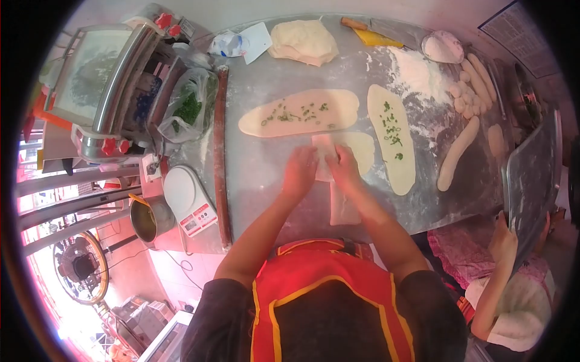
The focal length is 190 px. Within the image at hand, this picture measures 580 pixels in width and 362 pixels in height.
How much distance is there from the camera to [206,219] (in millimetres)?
510

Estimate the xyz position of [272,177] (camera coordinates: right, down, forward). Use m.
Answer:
(-0.079, -0.016, 0.498)

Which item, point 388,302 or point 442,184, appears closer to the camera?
point 388,302

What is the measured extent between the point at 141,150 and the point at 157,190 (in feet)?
0.935

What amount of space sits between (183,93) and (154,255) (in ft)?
5.868

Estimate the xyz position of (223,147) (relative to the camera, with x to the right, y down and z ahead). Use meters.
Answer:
(-0.220, -0.102, 0.484)

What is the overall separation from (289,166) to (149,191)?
1.870 feet

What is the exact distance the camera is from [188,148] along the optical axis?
499 mm

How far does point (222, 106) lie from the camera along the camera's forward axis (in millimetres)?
459

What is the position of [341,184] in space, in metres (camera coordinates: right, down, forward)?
(0.082, 0.001, 0.381)

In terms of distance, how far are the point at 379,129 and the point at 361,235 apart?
0.315m

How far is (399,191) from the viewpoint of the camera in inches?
19.53

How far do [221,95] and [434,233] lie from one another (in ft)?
3.180

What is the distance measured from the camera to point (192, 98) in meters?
0.470

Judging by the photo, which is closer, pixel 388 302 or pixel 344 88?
pixel 388 302

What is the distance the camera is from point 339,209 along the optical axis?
1.594ft

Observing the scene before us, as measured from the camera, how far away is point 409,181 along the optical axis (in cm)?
49.0

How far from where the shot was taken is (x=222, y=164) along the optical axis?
492 mm

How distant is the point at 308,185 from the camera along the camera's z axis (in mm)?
410

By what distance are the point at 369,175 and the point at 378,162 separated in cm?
4.6
